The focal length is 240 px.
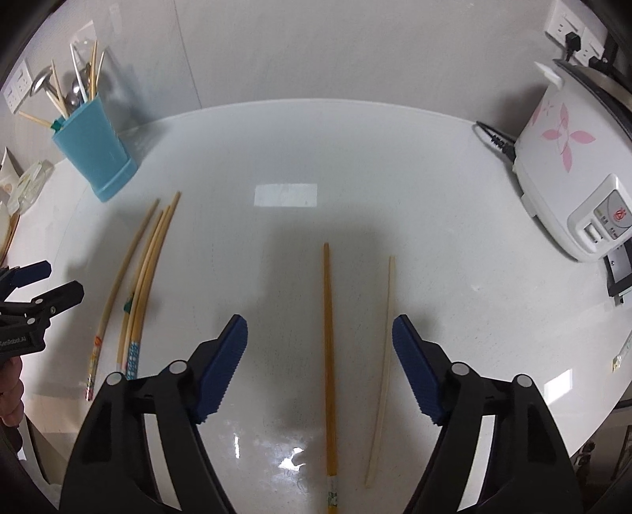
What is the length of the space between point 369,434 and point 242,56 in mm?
444

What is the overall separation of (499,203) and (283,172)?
0.266 m

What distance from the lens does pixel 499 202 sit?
9.60 inches

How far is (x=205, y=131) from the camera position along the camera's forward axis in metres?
0.284

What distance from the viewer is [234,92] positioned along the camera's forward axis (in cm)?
29.1

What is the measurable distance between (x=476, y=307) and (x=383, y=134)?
235mm

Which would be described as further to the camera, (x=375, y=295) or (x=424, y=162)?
(x=424, y=162)

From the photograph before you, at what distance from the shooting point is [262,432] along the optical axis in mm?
141

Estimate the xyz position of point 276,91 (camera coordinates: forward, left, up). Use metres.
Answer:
(0.300, 0.069, 0.249)

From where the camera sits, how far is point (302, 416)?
0.149 metres

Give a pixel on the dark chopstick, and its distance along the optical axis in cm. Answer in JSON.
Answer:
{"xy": [328, 356], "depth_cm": 16.9}

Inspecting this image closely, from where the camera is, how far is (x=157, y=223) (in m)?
0.214

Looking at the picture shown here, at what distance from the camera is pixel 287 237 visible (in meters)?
0.211

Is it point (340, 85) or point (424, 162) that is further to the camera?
point (340, 85)

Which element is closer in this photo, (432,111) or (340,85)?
(340,85)

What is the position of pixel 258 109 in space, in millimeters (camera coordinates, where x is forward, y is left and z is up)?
(304, 94, 219)

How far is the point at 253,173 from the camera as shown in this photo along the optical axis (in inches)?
9.62

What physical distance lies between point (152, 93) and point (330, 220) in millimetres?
372
